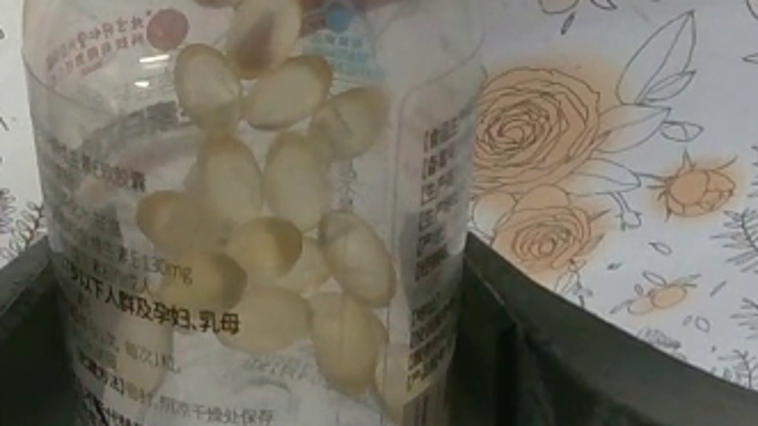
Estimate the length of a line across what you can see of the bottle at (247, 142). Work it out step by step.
Physical span ≈ 4.6 cm
Edge pixels: (37, 147), (470, 137)
Span in pixels = √((470 - 37)² + (147 - 137)²) = 433 px
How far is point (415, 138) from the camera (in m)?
0.088
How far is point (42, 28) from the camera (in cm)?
8.8
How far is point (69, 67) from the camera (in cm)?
8.4
